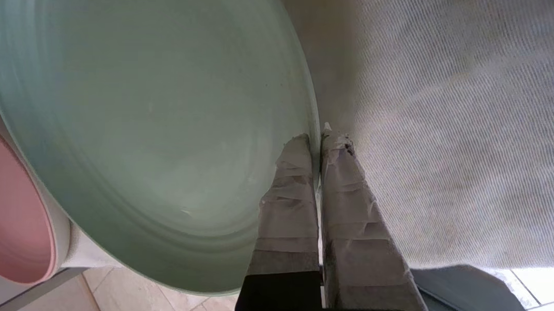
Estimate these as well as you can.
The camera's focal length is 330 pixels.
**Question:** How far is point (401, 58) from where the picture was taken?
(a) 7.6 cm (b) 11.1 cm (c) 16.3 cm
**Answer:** (b)

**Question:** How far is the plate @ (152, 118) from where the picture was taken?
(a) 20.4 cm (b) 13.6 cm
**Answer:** (a)

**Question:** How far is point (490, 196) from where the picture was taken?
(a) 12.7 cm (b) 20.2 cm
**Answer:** (a)

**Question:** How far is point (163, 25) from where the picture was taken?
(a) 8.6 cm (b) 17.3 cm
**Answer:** (b)

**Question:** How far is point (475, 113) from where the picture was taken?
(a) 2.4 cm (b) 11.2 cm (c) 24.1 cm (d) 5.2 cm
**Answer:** (b)

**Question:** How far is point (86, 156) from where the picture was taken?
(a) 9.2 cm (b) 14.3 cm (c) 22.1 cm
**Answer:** (c)

